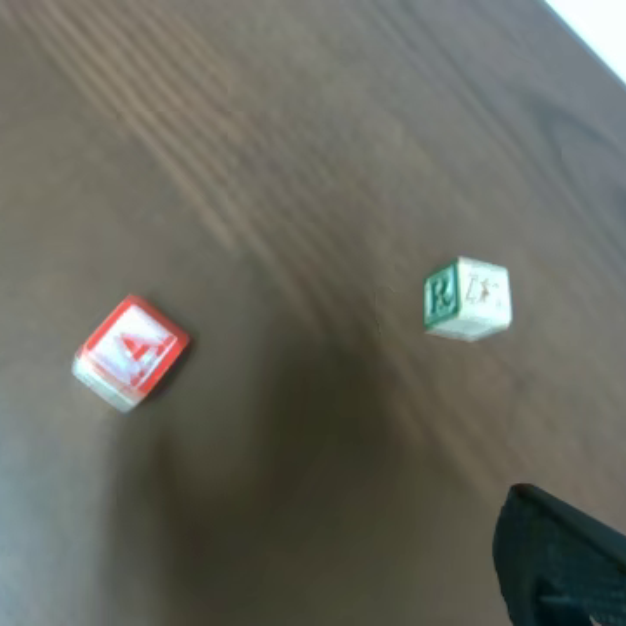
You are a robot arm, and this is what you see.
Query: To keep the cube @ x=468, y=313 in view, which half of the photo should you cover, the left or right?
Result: Left.
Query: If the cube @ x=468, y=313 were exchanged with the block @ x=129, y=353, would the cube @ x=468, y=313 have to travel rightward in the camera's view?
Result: No.
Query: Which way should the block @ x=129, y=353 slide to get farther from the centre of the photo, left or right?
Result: Left.
